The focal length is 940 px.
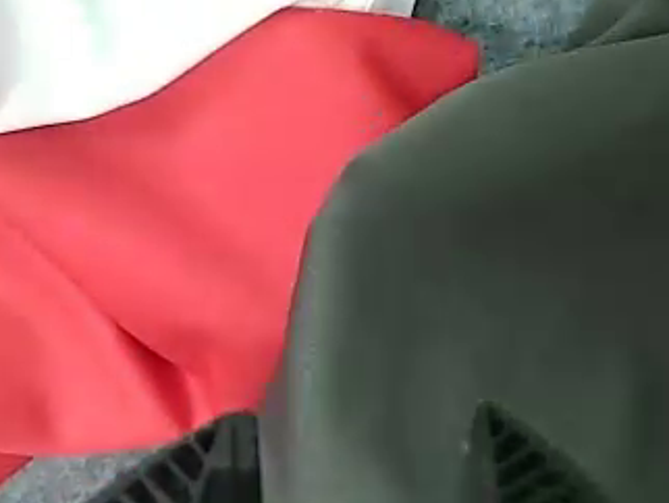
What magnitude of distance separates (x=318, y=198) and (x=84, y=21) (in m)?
0.065

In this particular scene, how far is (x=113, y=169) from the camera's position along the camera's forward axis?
21.6cm

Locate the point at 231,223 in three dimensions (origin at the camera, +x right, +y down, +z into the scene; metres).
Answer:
(-0.023, -0.006, 0.211)

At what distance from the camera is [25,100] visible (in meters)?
0.209

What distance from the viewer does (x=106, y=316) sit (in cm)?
22.3

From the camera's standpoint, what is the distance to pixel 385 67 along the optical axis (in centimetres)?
20.7

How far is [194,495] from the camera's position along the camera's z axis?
111mm

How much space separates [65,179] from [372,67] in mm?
75

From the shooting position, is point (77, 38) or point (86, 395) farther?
point (86, 395)

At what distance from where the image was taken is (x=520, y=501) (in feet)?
0.361

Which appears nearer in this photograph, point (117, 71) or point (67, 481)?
point (117, 71)

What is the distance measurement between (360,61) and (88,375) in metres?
0.100

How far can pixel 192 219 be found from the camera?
21.3cm

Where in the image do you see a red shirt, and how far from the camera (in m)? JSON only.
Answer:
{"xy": [67, 242], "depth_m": 0.215}

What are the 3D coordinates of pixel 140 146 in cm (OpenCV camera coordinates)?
(-4.5, -2.4, 21.7)

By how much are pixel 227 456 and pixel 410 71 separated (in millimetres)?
115

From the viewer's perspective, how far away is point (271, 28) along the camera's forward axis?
20.8 cm

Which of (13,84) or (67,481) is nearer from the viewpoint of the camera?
(13,84)
